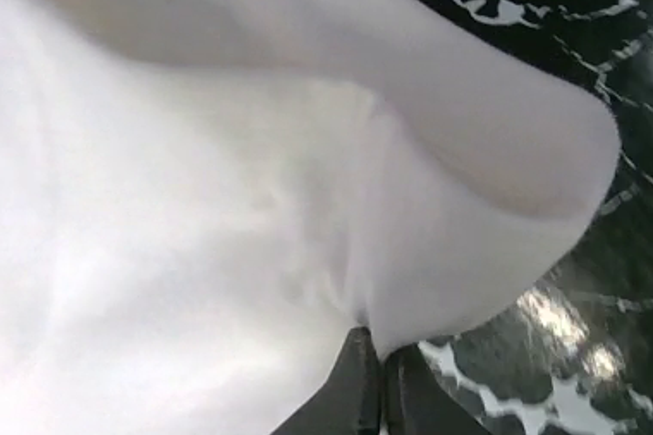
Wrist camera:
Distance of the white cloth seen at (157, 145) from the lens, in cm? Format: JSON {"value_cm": 17.8}
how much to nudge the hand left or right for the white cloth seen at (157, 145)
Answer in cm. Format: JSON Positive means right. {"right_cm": -6.0}
